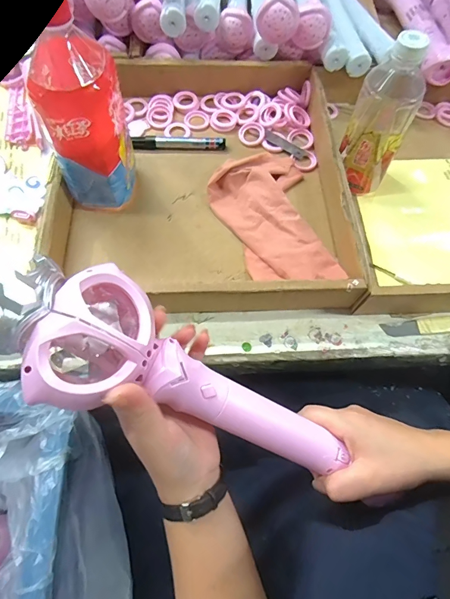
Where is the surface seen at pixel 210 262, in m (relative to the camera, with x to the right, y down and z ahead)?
(-0.018, -0.046, 0.464)

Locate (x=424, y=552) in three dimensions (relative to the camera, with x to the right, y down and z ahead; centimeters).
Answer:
(12.1, 15.4, 22.7)

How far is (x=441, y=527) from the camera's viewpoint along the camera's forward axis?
245mm

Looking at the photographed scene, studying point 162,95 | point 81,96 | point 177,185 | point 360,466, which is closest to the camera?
point 360,466

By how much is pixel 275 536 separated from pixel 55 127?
487 millimetres

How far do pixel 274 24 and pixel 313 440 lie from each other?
50.1 cm

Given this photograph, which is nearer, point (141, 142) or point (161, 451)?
point (161, 451)

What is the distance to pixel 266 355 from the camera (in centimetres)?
41.8

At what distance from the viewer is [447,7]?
56.7 cm

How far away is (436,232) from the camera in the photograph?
1.623 ft

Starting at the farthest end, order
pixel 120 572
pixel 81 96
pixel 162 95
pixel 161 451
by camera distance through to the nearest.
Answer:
pixel 162 95 → pixel 120 572 → pixel 81 96 → pixel 161 451

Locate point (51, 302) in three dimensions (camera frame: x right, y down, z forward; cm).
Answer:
(-11.0, 0.2, 23.8)

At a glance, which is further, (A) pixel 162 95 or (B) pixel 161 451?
(A) pixel 162 95

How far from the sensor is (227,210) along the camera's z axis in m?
0.485

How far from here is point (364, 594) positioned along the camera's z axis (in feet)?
0.710

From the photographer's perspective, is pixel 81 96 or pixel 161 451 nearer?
pixel 161 451

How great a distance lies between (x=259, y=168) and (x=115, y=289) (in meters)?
0.312

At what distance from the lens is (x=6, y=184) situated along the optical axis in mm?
448

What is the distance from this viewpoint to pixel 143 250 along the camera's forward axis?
1.515ft

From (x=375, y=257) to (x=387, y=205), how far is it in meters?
0.072

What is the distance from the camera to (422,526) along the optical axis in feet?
0.833

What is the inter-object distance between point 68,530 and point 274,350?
28.2cm

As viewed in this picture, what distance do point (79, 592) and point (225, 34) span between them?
0.710 meters
